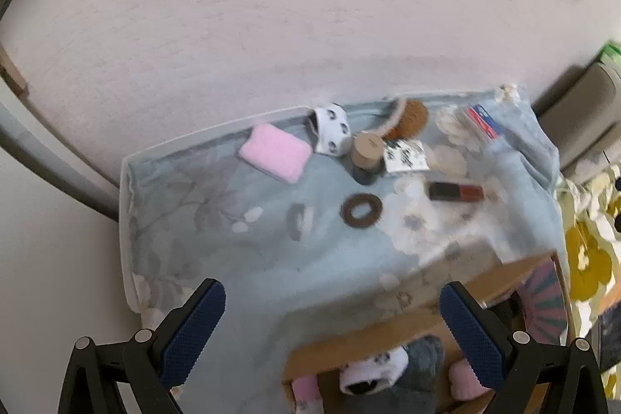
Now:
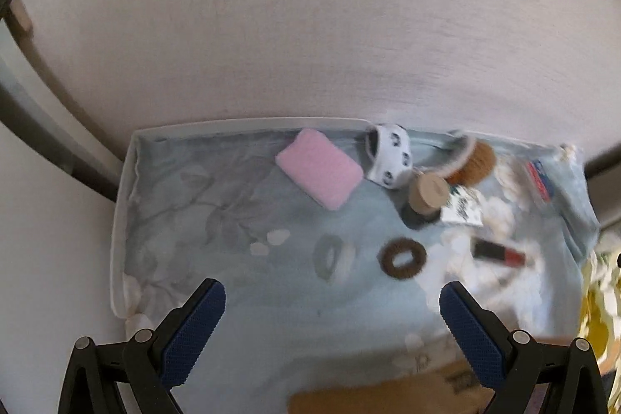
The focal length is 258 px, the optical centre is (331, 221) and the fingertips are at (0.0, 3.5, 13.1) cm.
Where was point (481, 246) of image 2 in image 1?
[435, 188]
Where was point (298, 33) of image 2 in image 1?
[233, 52]
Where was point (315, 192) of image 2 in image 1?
[276, 172]
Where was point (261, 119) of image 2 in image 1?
[222, 125]
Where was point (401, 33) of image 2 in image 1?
[310, 30]
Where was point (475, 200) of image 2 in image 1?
[418, 149]
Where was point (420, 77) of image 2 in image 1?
[340, 60]
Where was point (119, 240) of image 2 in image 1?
[126, 247]
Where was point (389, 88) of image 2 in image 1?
[316, 75]
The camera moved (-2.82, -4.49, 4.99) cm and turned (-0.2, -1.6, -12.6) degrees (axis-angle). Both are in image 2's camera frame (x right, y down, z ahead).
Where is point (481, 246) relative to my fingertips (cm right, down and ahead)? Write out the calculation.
Match in image 1: (435, 188)
Lens distortion: too large to triangulate
Depth by eye ~ 28.4 cm
Right of the camera ~ 18.9 cm
Down from the camera ~ 3.1 cm
Offset = (right, down, depth) - fingertips = (18.9, 3.1, 28.4) - (0.0, 3.5, 13.1) = (18.9, -0.4, 15.3) cm
Between the fingers? no
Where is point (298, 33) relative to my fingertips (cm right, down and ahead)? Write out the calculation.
Match in image 1: (233, 52)
Lens distortion: too large to triangulate
Depth by eye ~ 14.5 cm
Right of the camera ~ -2.3 cm
Down from the camera ~ -13.2 cm
Offset = (right, down, depth) - fingertips = (-2.3, -13.2, 14.5) - (0.0, 3.5, 13.1) = (-2.3, -16.7, 1.4) cm
Between the fingers? no
